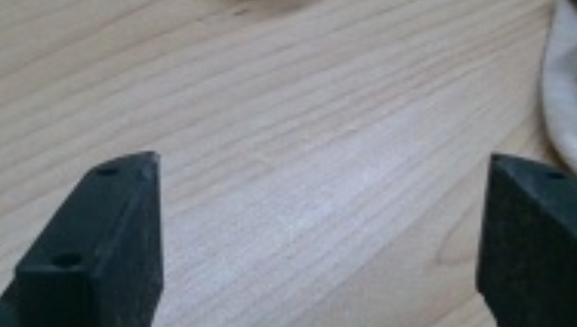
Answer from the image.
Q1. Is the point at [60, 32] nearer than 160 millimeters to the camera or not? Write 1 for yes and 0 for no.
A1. 0

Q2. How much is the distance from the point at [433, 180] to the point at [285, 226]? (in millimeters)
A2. That's roughly 47 millimeters.

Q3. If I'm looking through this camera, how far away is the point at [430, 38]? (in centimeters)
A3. It's about 23.3 centimeters away.

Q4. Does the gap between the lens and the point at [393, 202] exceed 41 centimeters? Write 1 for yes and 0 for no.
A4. 0

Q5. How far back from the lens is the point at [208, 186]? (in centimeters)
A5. 18.0 centimeters from the camera.

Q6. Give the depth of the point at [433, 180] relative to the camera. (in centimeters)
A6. It's 19.3 centimeters away.

